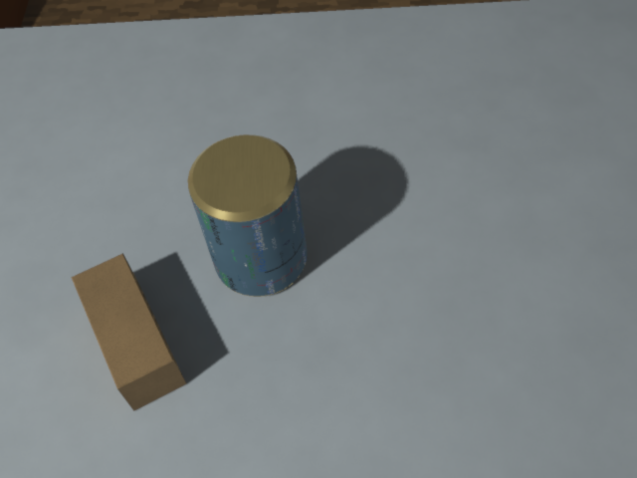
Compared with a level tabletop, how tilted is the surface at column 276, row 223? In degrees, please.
90
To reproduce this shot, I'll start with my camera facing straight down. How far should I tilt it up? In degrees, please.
33
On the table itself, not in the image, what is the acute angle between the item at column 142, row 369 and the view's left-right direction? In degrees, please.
61
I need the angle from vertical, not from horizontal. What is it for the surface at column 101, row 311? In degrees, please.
90
